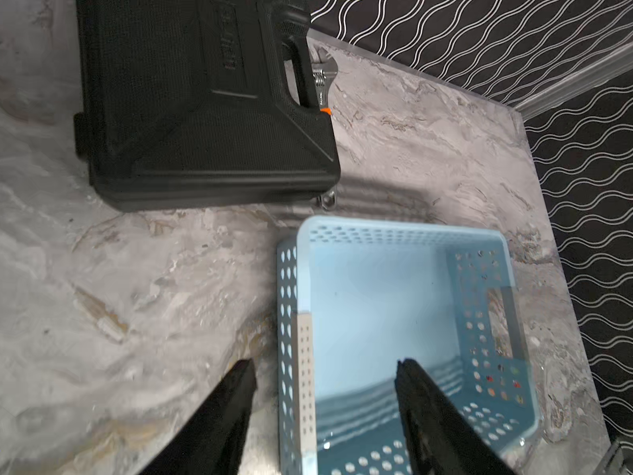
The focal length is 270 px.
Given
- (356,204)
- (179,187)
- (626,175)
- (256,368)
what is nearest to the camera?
(179,187)

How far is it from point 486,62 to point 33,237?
0.695 m

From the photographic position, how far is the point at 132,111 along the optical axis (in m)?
0.175

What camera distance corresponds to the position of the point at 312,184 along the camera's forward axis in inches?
9.42

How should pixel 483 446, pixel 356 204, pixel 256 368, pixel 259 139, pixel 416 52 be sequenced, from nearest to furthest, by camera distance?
pixel 483 446, pixel 259 139, pixel 256 368, pixel 356 204, pixel 416 52

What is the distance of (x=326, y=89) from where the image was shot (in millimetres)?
333

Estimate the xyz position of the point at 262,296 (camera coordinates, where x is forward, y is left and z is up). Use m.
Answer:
(0.259, 0.051, -0.052)

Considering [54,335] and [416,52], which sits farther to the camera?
[416,52]

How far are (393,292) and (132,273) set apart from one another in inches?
10.65

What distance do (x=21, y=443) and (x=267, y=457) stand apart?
6.42 inches

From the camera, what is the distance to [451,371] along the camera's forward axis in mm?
358

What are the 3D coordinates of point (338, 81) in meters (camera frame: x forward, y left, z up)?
(0.360, -0.031, 0.200)

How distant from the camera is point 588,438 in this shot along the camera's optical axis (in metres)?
0.508

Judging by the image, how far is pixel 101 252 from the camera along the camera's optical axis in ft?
0.683

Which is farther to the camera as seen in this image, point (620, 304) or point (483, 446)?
point (620, 304)

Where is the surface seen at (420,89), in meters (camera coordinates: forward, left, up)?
(0.454, -0.184, 0.245)

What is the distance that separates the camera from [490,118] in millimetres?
573

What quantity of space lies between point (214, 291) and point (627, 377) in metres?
0.859

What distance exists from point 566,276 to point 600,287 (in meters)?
0.064

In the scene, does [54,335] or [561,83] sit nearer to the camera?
[54,335]

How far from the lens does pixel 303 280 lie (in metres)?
0.194

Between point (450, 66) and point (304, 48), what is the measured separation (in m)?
0.377

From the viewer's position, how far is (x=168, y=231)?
0.231m
